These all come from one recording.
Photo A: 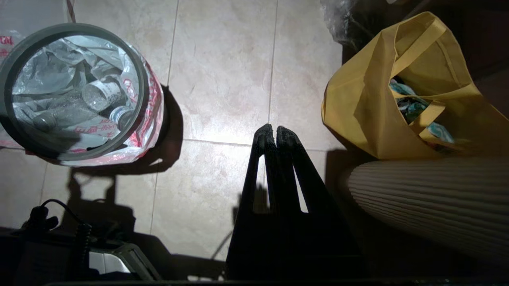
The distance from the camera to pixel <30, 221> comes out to 20 in.
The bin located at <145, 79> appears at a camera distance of 19 in.
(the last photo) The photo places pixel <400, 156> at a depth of 22 in.
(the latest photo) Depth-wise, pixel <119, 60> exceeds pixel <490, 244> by 8 in.
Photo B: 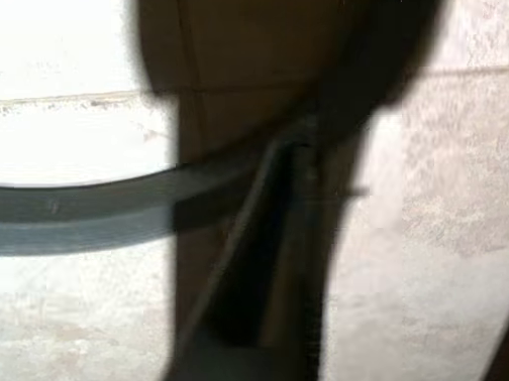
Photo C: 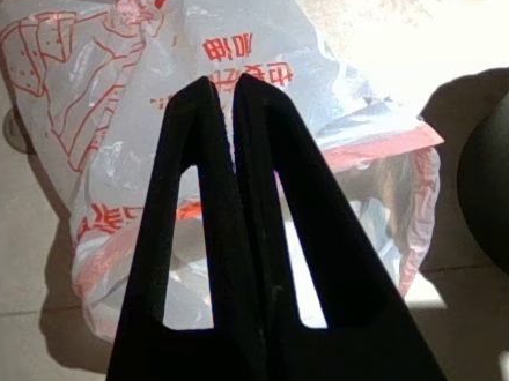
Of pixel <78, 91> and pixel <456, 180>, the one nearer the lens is pixel <78, 91>.
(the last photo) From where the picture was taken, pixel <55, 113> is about 24 in away.
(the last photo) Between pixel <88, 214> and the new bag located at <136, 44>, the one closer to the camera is pixel <88, 214>.
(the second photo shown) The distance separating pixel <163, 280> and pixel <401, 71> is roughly 6 in.
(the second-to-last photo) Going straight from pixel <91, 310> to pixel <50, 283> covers 1 in.
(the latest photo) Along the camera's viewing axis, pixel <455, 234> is 29 in out.
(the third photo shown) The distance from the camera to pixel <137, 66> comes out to 22 in.
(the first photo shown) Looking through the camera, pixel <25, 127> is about 18 in away.
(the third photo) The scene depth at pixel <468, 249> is 29 in.
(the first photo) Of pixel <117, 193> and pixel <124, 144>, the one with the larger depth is pixel <117, 193>.
